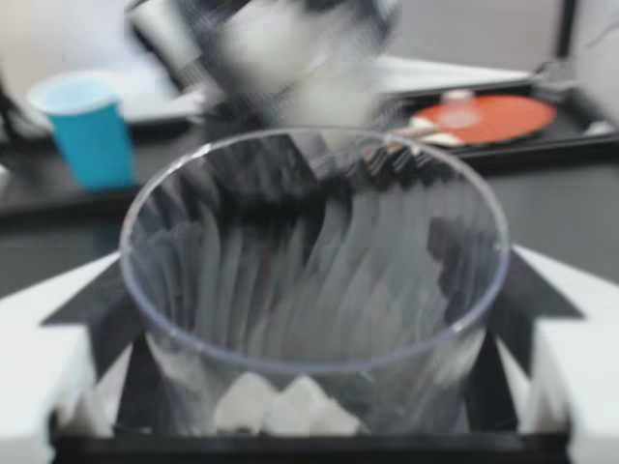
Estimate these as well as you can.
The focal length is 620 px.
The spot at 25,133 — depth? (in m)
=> 0.80
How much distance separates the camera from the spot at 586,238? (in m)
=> 0.59
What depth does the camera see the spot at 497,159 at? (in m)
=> 0.70
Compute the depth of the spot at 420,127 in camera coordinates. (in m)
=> 0.76
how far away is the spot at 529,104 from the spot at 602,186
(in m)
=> 0.18
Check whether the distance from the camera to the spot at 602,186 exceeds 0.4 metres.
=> yes
